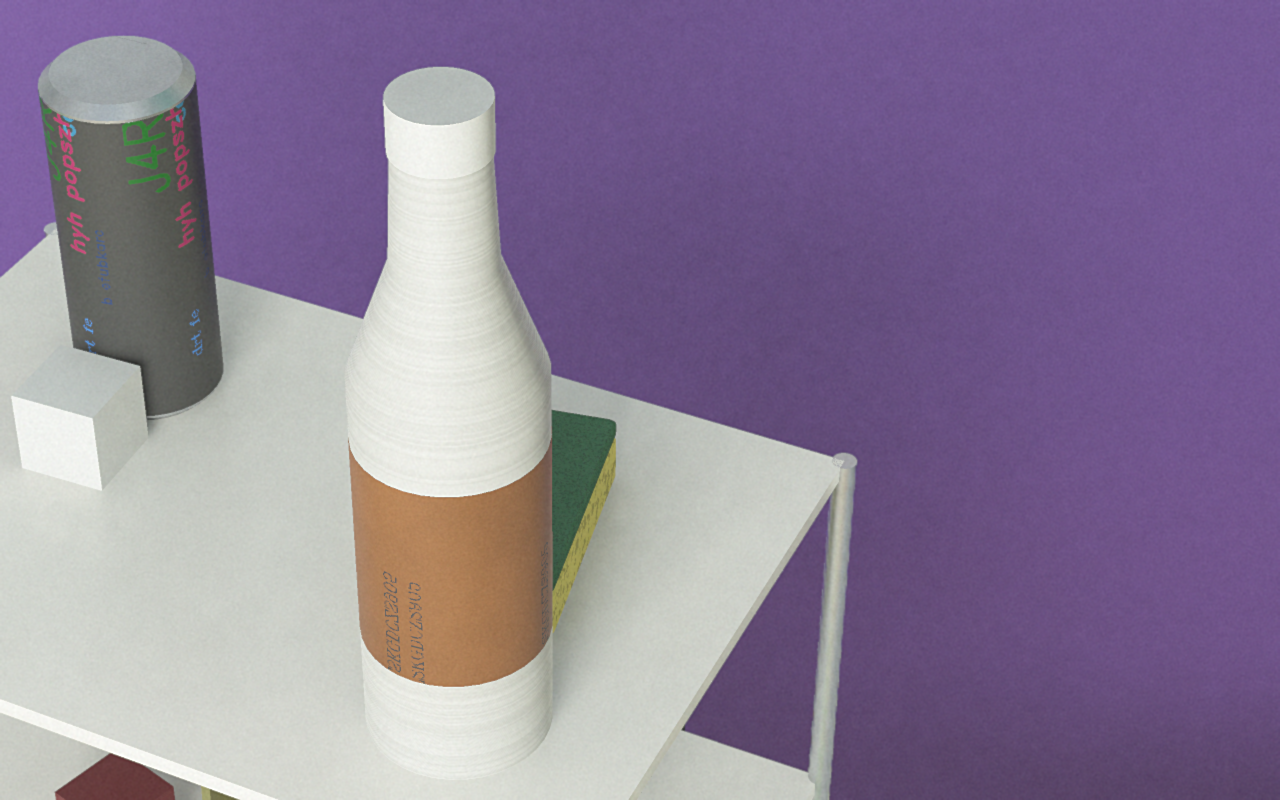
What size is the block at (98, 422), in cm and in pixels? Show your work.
Actual size ≈ 5.2 cm
Edges: (12, 399), (147, 435)
Size in the image = √((147 − 12)² + (435 − 399)²) = 140 px
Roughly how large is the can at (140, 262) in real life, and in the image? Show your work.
Actual size ≈ 13.9 cm
Edges: (110, 36), (161, 418)
Size in the image = √((161 − 110)² + (418 − 36)²) = 385 px
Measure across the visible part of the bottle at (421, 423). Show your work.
Actual size ≈ 5.9 cm
Edges: (347, 425), (550, 421)
Size in the image = √((550 − 347)² + (425 − 421)²) = 203 px
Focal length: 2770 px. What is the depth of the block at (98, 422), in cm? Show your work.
Depth = focal length × actual size ÷ size in the image = 2770 × 5.2 ÷ 140 = 102.9 cm
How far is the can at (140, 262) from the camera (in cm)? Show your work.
Depth = focal length × actual size ÷ size in the image = 2770 × 13.9 ÷ 385 = 100.0 cm
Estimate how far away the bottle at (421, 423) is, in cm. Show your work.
Depth = focal length × actual size ÷ size in the image = 2770 × 5.9 ÷ 203 = 80.5 cm
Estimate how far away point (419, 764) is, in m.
0.863
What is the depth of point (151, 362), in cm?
98.4
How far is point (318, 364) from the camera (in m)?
1.033
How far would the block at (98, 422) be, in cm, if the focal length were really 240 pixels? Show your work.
Depth = focal length × actual size ÷ size in the image = 240 × 5.2 ÷ 140 = 8.9 cm
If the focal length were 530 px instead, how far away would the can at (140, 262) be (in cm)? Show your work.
Depth = focal length × actual size ÷ size in the image = 530 × 13.9 ÷ 385 = 19.1 cm
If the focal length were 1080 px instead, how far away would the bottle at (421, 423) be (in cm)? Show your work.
Depth = focal length × actual size ÷ size in the image = 1080 × 5.9 ÷ 203 = 31.4 cm
